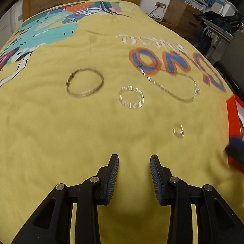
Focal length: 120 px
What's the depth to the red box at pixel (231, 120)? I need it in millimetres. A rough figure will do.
187 mm.
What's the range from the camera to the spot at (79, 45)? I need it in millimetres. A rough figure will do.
250 mm.
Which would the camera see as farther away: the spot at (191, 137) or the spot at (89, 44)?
The spot at (89, 44).
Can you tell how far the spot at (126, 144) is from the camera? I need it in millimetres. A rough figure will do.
145 mm.
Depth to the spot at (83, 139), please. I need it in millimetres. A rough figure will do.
141 mm.
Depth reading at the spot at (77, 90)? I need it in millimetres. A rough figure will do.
176 mm.
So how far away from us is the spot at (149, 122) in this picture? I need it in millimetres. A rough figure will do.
164 mm.
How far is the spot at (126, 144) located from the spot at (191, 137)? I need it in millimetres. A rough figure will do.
109 mm.
